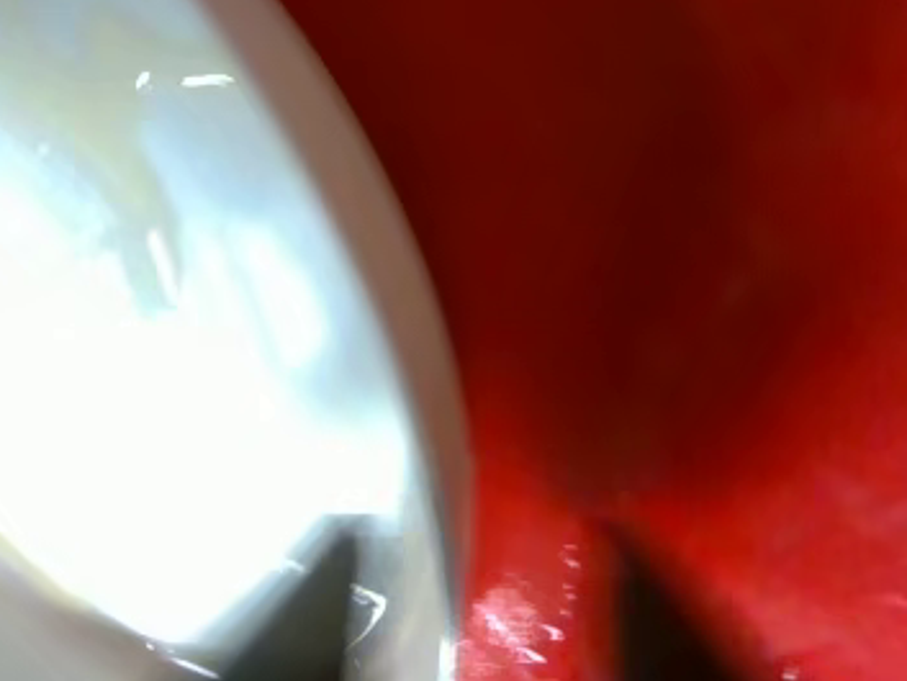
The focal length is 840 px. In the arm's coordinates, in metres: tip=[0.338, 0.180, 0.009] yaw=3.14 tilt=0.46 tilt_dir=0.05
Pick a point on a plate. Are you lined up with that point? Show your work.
Plate: pixel (52, 255)
Where the gripper would land: (531, 474)
Gap right in the picture ≈ -0.070 m
Gap up in the picture ≈ 0.021 m
Picture right, in the arm's axes = (cos(yaw), sin(yaw)) = (cos(3.14), sin(3.14)) = (-1.000, 0.002)
Picture up, in the arm's axes = (-sin(yaw), cos(yaw)) = (-0.002, -1.000)
Move = gap right × picture right + gap up × picture up = -0.070 × (-1.000, 0.002) + 0.021 × (-0.002, -1.000) = (0.070, -0.021) m
Target = tip + move = (0.338, 0.180) + (0.070, -0.021) = (0.408, 0.159) m
Length of the move = √(0.070² + (-0.021)²) = 0.073 m
Lined up (within 0.02 m)? 0.073 ≥ 0.02, so no
